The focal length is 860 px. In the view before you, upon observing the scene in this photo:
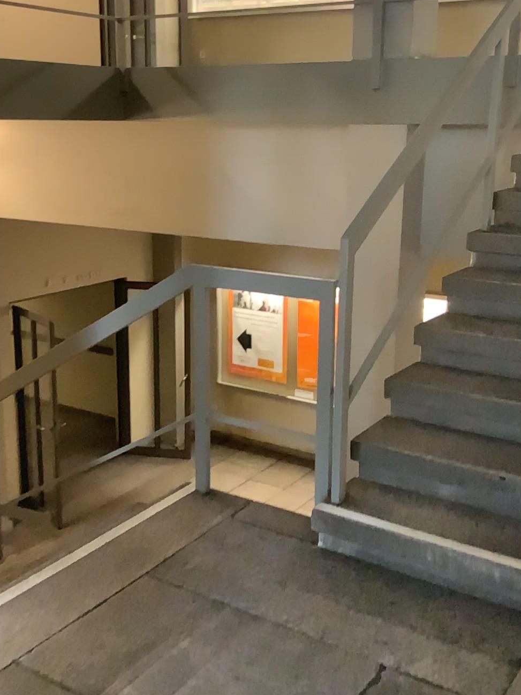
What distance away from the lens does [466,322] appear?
3.63 meters

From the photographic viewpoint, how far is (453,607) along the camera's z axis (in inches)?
106

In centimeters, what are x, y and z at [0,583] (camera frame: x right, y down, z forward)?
(-83, 75, 274)

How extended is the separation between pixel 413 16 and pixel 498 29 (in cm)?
99

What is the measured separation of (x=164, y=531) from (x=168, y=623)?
1.90 feet

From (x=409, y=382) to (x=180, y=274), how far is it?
1.01 meters

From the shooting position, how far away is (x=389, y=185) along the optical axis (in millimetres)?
3080

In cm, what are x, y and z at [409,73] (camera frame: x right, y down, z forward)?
(86, -157, 490)

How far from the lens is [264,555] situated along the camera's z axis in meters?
2.98

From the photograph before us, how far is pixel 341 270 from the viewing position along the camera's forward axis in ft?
9.85

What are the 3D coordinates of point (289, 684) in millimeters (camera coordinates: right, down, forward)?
(76, 896, 2325)

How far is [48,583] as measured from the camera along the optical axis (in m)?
2.78

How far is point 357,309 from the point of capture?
10.2ft

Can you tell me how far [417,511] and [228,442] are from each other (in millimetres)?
875

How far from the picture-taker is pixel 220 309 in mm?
3328

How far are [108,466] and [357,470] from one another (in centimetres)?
108

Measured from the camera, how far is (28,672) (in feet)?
7.69
